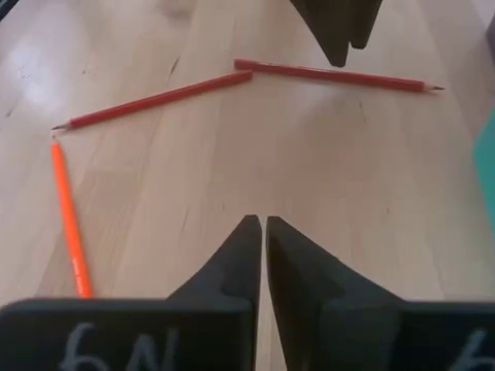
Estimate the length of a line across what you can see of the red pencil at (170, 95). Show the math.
Actual span ≈ 17.7 cm
Edge pixels: (53, 129), (251, 73)
Span in the image = √((251 − 53)² + (129 − 73)²) = 206 px
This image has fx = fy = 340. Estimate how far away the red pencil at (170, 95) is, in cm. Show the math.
Depth = focal length × actual span ÷ span in the image = 340 × 17.7 ÷ 206 = 29.2 cm
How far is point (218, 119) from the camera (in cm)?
27.4
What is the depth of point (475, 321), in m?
0.035
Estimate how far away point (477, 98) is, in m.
0.265
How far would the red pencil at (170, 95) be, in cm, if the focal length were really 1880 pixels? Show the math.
Depth = focal length × actual span ÷ span in the image = 1880 × 17.7 ÷ 206 = 161.5 cm
